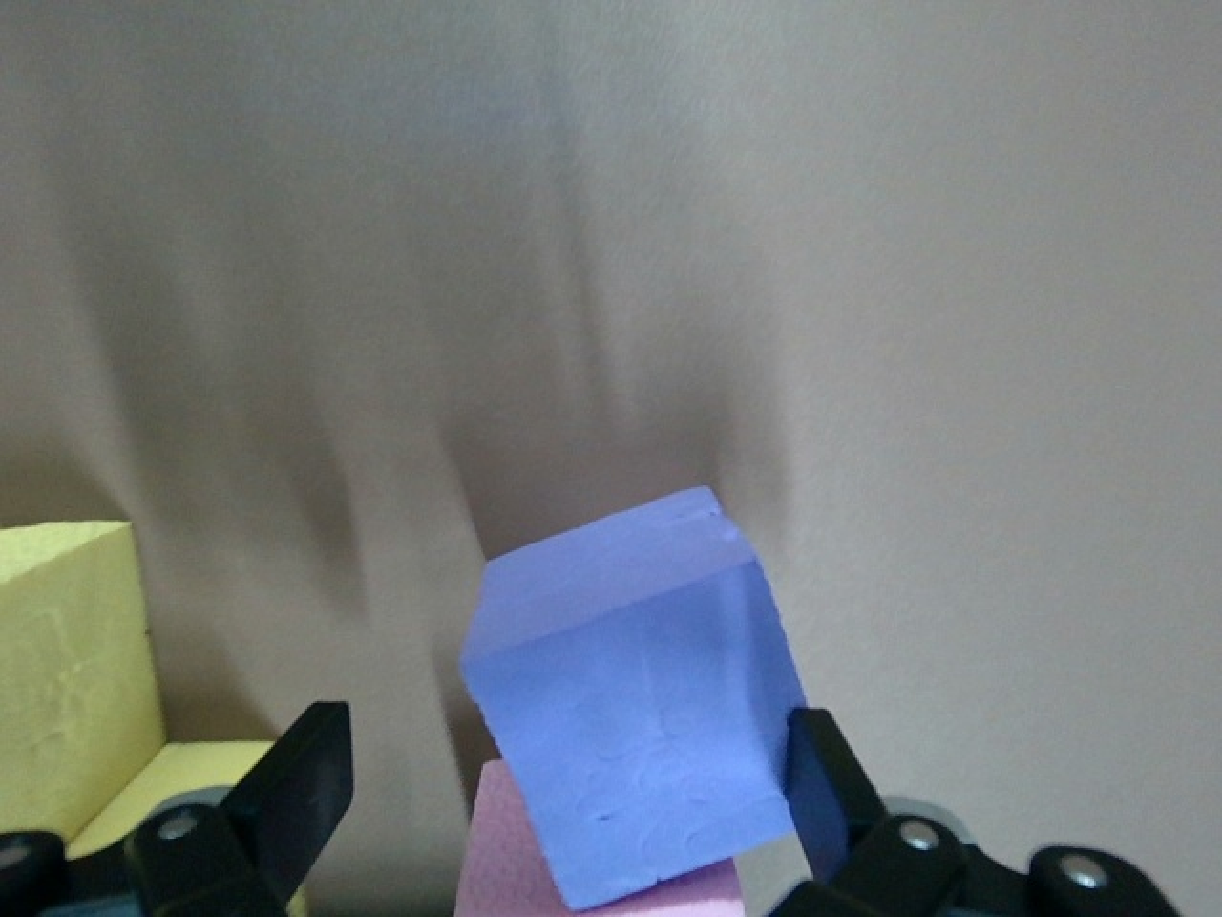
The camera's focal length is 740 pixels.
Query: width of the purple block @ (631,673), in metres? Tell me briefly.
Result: The breadth of the purple block @ (631,673) is about 0.057 metres.
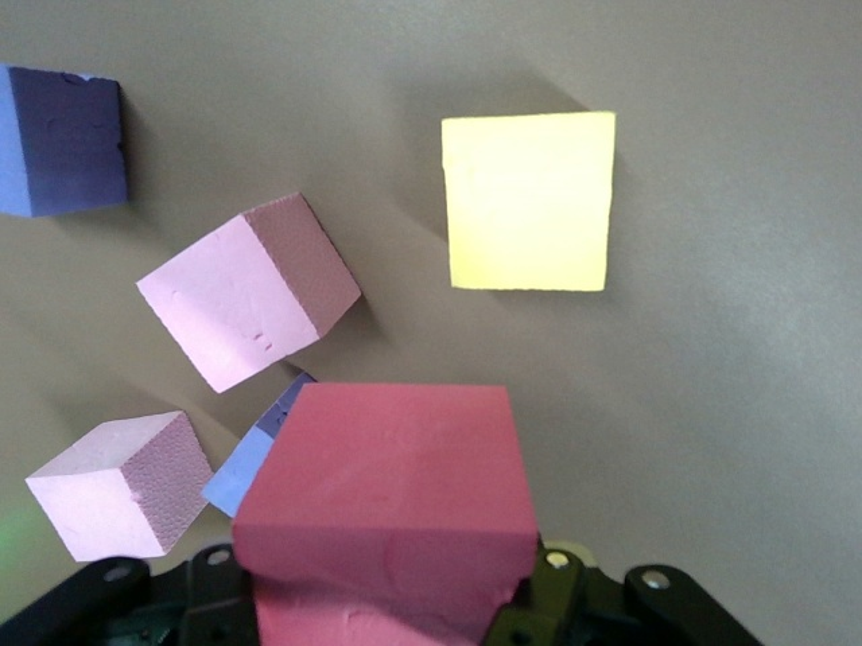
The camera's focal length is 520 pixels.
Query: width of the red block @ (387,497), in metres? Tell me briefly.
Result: The breadth of the red block @ (387,497) is about 0.063 metres.
